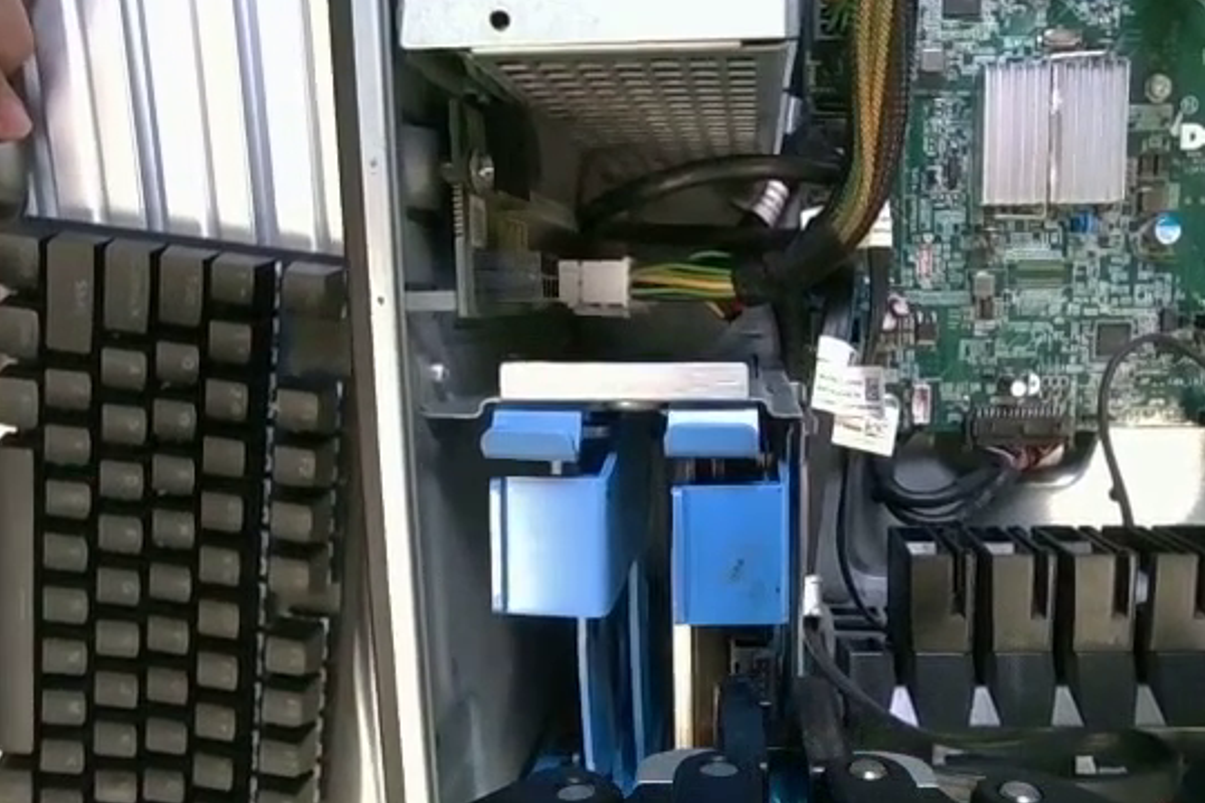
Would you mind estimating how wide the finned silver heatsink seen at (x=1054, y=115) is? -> 44 mm or so.
